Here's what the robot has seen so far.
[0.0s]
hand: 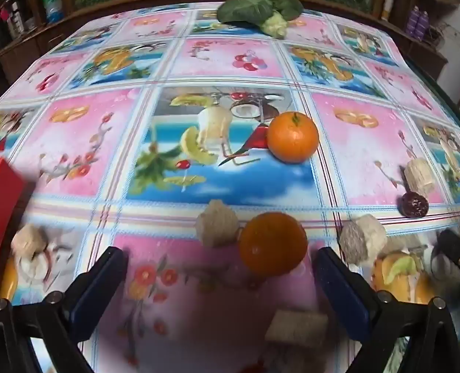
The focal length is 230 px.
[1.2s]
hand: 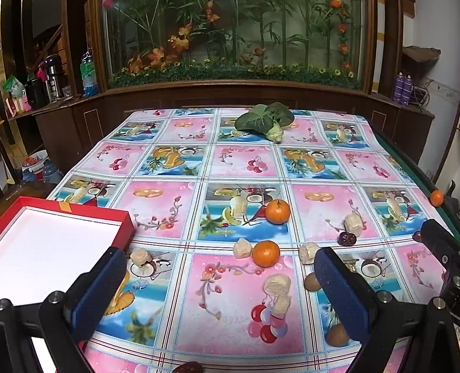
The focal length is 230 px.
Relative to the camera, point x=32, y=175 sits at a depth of 123.6 cm.
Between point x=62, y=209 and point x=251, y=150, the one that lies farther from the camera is point x=251, y=150.
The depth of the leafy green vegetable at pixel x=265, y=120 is 51.5 cm.
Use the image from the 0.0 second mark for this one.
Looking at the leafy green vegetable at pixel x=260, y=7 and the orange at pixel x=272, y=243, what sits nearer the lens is the orange.
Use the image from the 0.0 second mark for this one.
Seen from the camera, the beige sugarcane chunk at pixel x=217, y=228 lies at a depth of 11.3 cm.
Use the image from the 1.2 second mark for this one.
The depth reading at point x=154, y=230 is 30.4 cm.
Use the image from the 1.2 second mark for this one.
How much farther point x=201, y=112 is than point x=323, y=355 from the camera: 49.4 cm.
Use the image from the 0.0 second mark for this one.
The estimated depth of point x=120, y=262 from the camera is 9.9 cm.
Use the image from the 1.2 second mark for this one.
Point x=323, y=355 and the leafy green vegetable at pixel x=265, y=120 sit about 47.6 cm from each other.
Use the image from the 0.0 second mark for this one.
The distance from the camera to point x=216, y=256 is 11.7 cm.
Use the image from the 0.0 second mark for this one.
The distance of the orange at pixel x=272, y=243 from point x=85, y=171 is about 13.6 cm.
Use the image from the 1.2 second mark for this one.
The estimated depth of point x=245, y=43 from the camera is 119.4 cm.
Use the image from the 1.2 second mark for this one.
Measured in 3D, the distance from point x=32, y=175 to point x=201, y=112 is 152.6 cm.
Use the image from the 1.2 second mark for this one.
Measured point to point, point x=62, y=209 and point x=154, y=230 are 16.1 cm apart.
